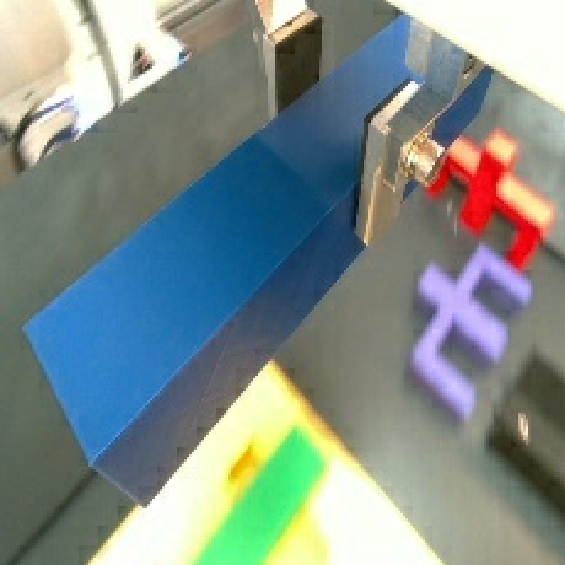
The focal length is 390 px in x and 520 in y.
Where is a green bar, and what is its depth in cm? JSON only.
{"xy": [264, 514], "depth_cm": 28.5}
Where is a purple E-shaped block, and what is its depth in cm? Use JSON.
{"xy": [485, 337], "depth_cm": 41.1}
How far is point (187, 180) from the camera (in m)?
0.418
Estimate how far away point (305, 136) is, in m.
0.153
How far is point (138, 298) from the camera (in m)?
0.116
